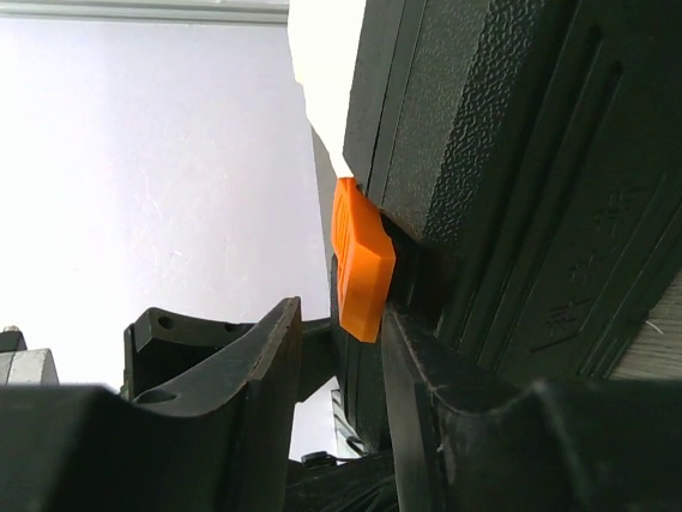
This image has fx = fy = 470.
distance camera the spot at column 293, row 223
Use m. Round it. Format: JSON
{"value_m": 0.88}
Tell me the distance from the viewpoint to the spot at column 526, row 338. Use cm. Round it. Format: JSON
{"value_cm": 16}
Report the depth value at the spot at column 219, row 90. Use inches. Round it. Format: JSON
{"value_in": 34}
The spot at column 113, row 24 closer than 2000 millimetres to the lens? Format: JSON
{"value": true}
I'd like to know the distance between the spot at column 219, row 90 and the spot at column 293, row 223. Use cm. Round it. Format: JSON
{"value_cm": 28}
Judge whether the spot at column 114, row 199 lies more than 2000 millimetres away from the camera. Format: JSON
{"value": false}
